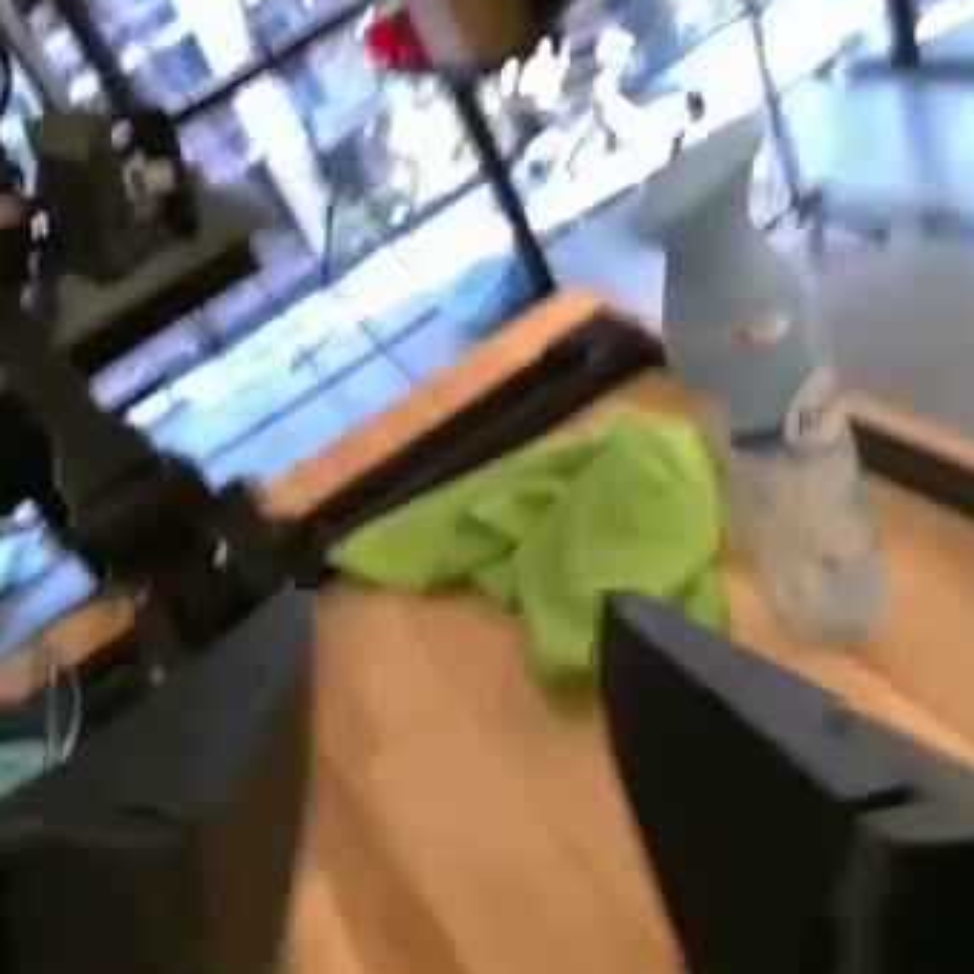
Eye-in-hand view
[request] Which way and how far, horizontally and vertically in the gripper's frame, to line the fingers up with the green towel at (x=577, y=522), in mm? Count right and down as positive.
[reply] 102, 163
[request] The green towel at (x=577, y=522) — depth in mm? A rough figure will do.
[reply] 542
